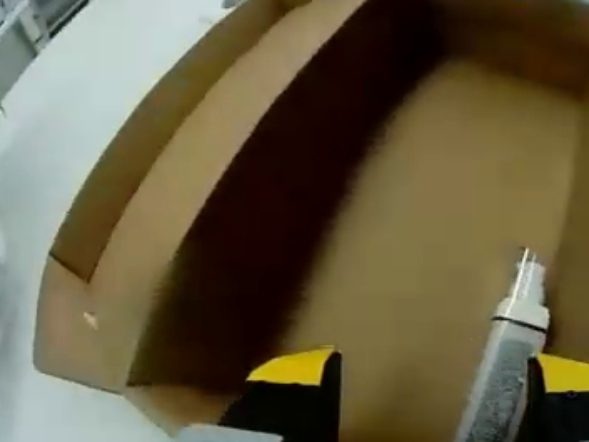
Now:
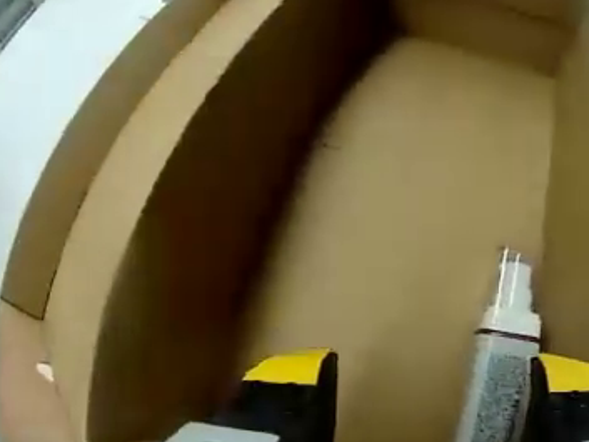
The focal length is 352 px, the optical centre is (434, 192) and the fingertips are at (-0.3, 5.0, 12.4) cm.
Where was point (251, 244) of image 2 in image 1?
[299, 234]
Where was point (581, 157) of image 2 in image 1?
out of view
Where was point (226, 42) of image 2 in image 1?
[289, 54]
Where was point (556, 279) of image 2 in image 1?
[568, 279]
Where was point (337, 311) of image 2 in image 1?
[369, 298]
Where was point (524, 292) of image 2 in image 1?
[537, 288]
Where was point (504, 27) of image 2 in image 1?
[539, 54]
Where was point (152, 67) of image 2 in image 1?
[216, 67]
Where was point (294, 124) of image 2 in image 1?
[347, 130]
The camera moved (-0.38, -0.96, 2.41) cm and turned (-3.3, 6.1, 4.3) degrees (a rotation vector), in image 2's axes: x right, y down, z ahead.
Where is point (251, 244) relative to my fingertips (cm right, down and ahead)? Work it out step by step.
In image 1: (299, 234)
Lens distortion: too large to triangulate
Depth by eye: about 15.4 cm
Right of the camera: about -9.0 cm
Down from the camera: about 2.5 cm
Offset = (right, down, depth) - fingertips = (-9.0, 2.5, 15.4) - (-0.3, 5.0, 12.4) = (-8.7, -2.5, 3.0) cm
Between the fingers? no
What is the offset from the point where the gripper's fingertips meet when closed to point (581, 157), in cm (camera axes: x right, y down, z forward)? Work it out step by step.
In image 1: out of view, so can't triangulate
Depth by eye: about 16.3 cm
Right of the camera: about 7.3 cm
Down from the camera: about -1.7 cm
Offset = (right, down, depth) - fingertips = (7.3, -1.7, 16.3) - (-0.3, 5.0, 12.4) = (7.6, -6.7, 3.9) cm
Between the fingers? no
